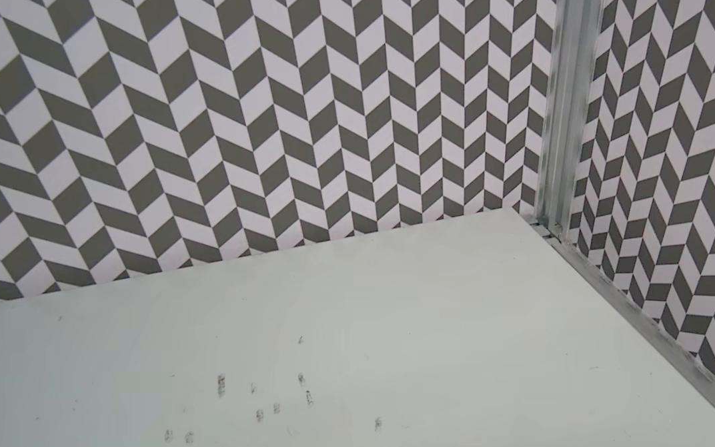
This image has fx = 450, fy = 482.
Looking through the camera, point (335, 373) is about 31.8 cm away.
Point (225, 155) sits 44.7 cm from the camera.
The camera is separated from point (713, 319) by 30.6 cm.
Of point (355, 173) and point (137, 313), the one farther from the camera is point (355, 173).
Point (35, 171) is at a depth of 42.5 cm.
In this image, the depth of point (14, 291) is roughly 45.6 cm.
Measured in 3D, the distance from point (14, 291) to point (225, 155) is 20.6 cm.
